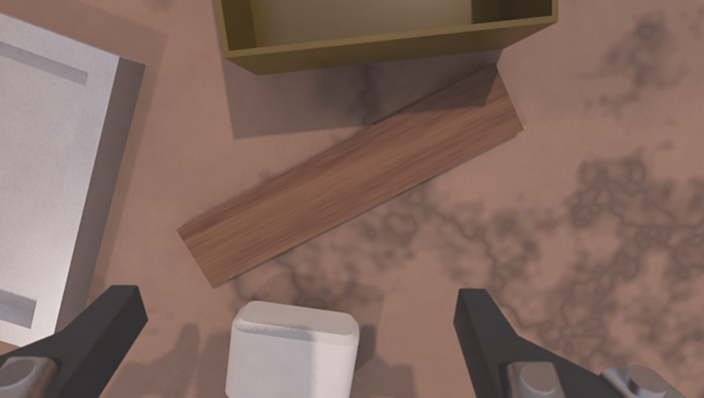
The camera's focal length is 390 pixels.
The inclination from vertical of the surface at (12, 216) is 90 degrees.
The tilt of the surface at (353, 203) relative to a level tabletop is 0 degrees.
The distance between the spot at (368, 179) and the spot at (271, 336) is 2.5 inches.
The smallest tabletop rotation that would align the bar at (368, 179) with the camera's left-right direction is 27 degrees.
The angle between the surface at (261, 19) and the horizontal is 0 degrees.
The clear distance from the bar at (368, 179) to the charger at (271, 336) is 0.5 inches.
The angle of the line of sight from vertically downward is 11 degrees.
